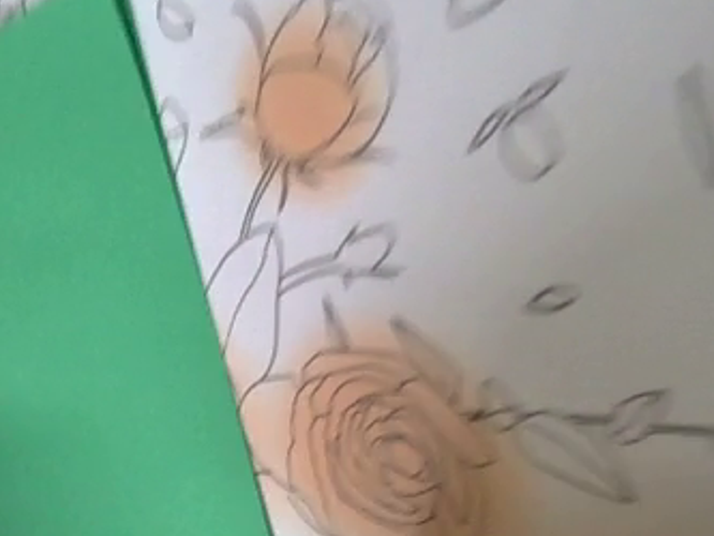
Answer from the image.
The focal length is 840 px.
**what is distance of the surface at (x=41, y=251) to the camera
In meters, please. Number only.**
0.122

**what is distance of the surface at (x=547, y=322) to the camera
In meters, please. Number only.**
0.074

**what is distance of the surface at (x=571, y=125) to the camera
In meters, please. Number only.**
0.069

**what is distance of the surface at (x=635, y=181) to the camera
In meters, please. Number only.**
0.066

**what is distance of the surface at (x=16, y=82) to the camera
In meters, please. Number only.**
0.117

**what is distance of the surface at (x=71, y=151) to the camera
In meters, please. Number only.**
0.112

